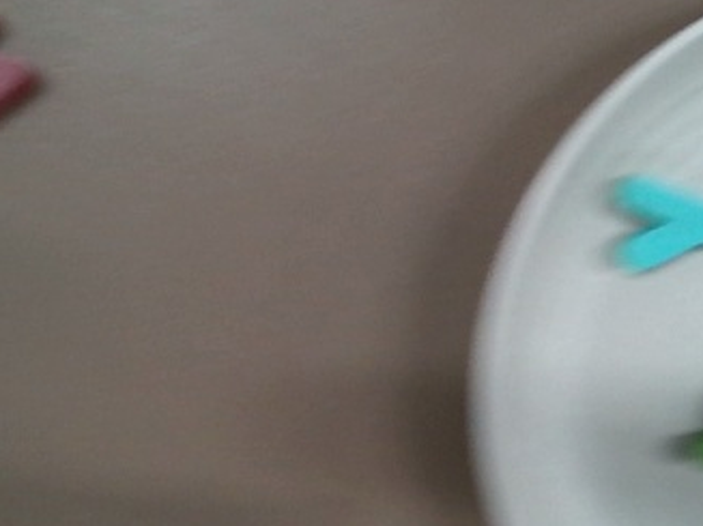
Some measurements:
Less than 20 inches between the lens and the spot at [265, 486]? yes
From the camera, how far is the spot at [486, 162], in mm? 215
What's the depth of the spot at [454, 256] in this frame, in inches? 8.6
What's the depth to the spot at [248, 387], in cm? 22.5
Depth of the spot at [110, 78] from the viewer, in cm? 22.2
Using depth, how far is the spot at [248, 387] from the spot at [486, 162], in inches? 3.4
